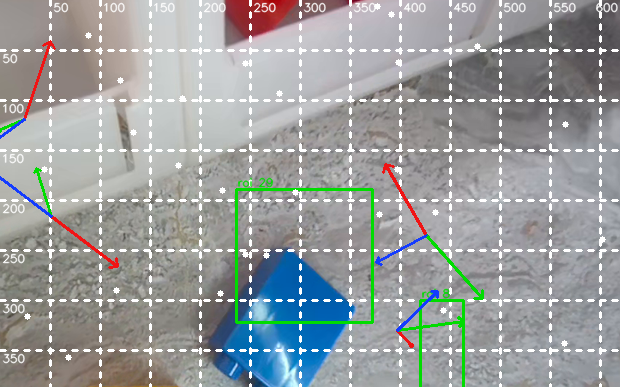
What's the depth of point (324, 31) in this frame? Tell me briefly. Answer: Close to 0.143 metres.
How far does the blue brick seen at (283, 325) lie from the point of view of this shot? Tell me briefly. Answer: 0.158 metres, roughly.
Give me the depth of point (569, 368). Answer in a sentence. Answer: It's 0.232 metres away.
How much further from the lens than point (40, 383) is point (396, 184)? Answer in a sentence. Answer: It's 0.070 metres deeper.
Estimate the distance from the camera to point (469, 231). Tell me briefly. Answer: Maybe 0.217 metres.
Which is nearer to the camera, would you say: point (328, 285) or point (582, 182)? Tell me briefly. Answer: Point (328, 285), I think.
